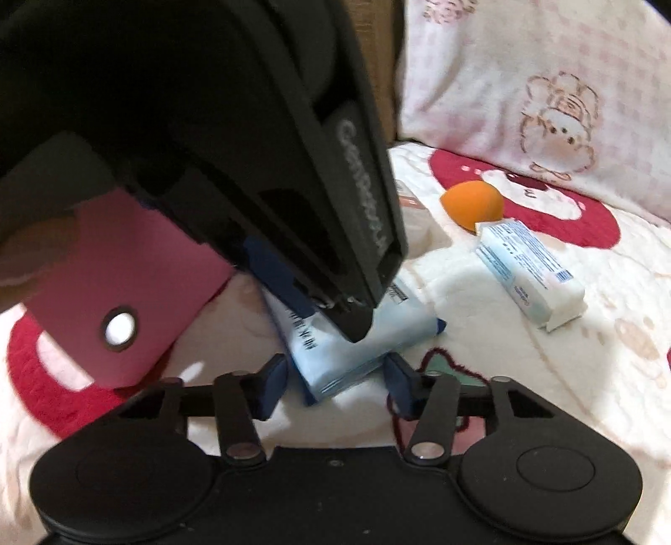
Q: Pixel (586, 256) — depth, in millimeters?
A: Roughly 189 mm.
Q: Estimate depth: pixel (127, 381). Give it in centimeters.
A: It's 14.0 cm away.
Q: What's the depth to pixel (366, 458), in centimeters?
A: Close to 5.7 cm.
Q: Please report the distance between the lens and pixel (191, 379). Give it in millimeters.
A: Pixel (191, 379) sits about 148 mm away.
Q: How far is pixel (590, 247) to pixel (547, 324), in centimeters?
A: It comes to 11.9 cm.
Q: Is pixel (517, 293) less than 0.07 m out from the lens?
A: no
